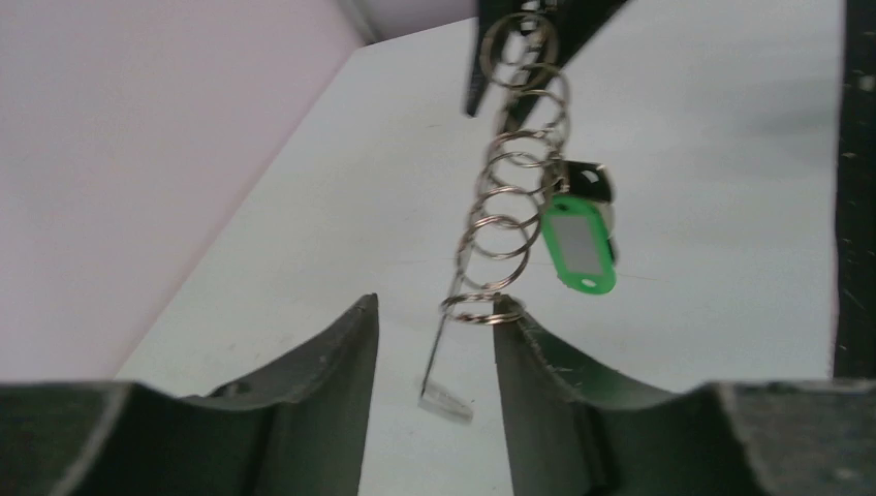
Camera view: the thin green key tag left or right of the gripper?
right
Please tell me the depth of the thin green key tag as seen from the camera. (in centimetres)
approx. 14.9 centimeters
